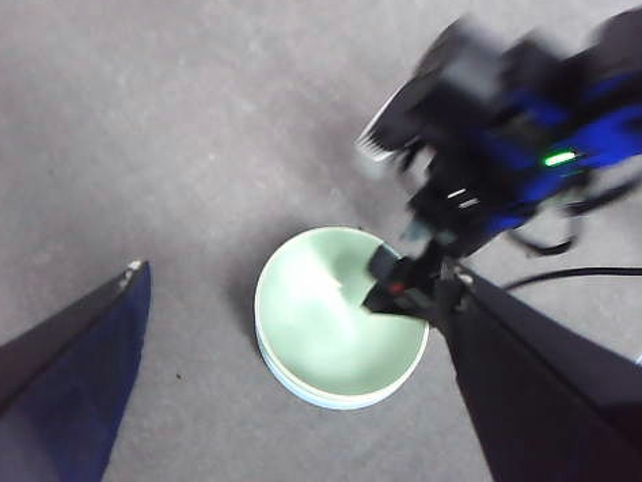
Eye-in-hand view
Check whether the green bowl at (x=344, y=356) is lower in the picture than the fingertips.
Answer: Yes
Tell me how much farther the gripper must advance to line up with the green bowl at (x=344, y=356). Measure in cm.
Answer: ~32.2 cm
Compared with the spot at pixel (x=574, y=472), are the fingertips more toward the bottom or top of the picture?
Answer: Top
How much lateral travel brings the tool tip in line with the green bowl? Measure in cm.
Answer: Right: 4.2 cm
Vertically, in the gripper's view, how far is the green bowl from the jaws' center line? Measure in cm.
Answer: Down: 27.5 cm
